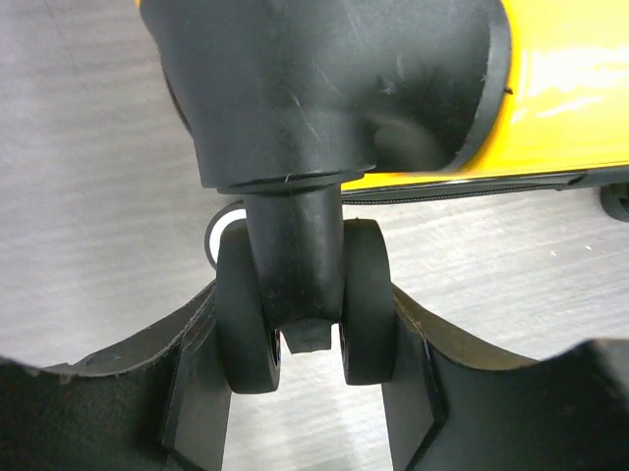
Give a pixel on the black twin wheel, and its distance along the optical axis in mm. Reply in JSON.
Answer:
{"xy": [368, 304], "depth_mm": 103}

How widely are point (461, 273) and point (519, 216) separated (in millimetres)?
70

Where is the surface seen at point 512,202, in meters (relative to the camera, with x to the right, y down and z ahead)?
(0.167, -0.030, 0.324)

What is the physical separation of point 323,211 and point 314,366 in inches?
10.11

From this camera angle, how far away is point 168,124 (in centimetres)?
28.1

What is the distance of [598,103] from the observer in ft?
0.276

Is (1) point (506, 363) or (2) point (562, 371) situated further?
(1) point (506, 363)

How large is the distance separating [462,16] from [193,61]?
0.171 ft

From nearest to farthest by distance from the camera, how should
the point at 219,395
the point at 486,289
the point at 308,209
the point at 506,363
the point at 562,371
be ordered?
the point at 562,371 < the point at 506,363 < the point at 308,209 < the point at 219,395 < the point at 486,289

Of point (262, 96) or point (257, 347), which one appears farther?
point (257, 347)

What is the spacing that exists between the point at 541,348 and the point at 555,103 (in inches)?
13.10

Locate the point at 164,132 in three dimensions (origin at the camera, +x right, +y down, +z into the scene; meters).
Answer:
(-0.110, -0.077, 0.281)

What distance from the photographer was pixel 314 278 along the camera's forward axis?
0.097m

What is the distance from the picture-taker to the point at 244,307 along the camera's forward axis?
0.334ft

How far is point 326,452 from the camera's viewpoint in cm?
33.4

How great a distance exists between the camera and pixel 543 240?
0.333 metres

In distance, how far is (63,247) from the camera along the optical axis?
0.283 meters

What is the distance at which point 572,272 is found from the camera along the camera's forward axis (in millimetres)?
341
